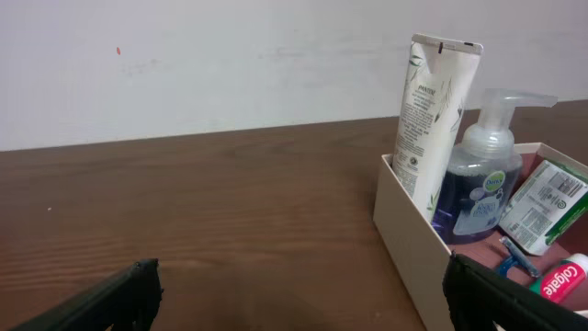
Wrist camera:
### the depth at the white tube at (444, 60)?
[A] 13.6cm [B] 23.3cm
[B] 23.3cm

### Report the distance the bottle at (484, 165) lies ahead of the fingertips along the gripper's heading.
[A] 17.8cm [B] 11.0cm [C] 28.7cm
[A] 17.8cm

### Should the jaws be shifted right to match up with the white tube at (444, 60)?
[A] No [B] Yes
[B] Yes

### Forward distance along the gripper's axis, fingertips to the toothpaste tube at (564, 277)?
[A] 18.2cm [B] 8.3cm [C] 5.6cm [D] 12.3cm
[D] 12.3cm

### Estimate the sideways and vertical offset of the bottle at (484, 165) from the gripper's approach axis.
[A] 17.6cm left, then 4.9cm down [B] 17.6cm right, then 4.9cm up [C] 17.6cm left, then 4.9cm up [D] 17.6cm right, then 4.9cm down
[D] 17.6cm right, then 4.9cm down

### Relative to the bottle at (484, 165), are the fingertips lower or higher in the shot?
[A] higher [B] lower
[B] lower

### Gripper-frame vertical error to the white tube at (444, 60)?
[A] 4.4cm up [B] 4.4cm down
[A] 4.4cm up

